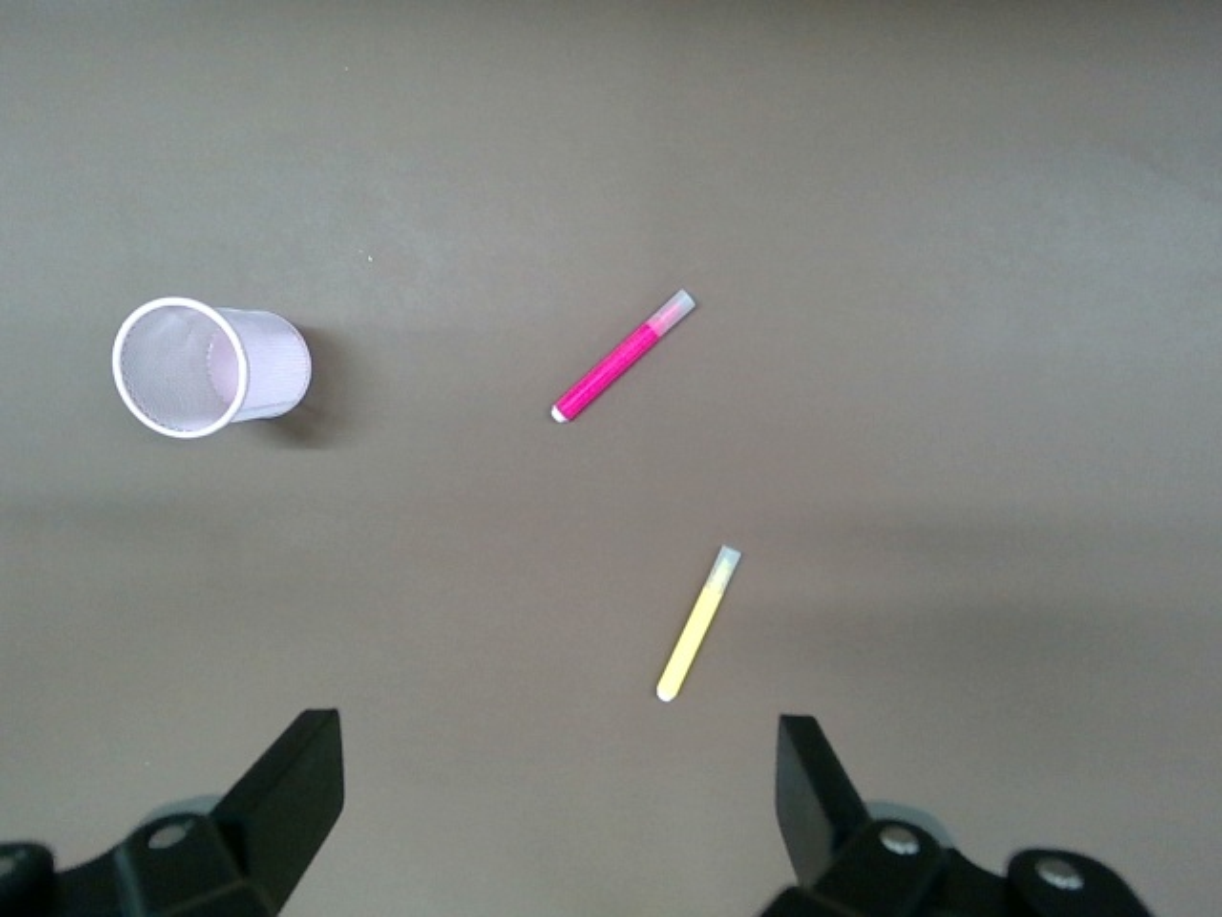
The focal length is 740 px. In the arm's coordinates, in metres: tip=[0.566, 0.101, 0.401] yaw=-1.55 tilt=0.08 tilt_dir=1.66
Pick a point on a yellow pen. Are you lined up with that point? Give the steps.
Yellow pen: at (697, 625)
Going straight down, the gripper lands at: (636, 474)
Gap right in the picture ≈ 0.047 m
Gap up in the picture ≈ -0.120 m
Picture right, in the arm's axes = (cos(yaw), sin(yaw)) = (cos(-1.55), sin(-1.55)) = (0.021, -1.000)
Picture up, in the arm's axes = (-sin(yaw), cos(yaw)) = (1.000, 0.021)
Move = gap right · picture right + gap up · picture up = 0.047 · (0.021, -1.000) + (-0.120) · (1.000, 0.021) = (-0.119, -0.050) m
New position = tip + move = (0.566, 0.101) + (-0.119, -0.050) = (0.447, 0.051) m
Length of the move = √((-0.119)² + (-0.050)²) = 0.129 m
Lined up (within 0.02 m)? 0.129 ≥ 0.02, so no
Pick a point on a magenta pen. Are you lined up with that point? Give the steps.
Magenta pen: at (625, 356)
Going straight down, the gripper lands at: (636, 474)
Gap right in the picture ≈ -0.006 m
Gap up in the picture ≈ 0.089 m
Picture right, in the arm's axes = (cos(yaw), sin(yaw)) = (cos(-1.55), sin(-1.55)) = (0.021, -1.000)
Picture up, in the arm's axes = (-sin(yaw), cos(yaw)) = (1.000, 0.021)
Move = gap right · picture right + gap up · picture up = -0.006 · (0.021, -1.000) + 0.089 · (1.000, 0.021) = (0.089, 0.008) m
New position = tip + move = (0.566, 0.101) + (0.089, 0.008) = (0.655, 0.109) m
Length of the move = √(0.089² + 0.008²) = 0.089 m
Lined up (within 0.02 m)? 0.089 ≥ 0.02, so no
